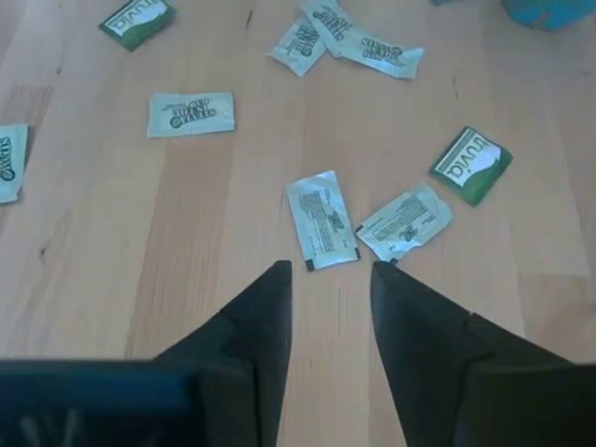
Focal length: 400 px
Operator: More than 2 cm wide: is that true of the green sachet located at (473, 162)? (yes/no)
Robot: yes
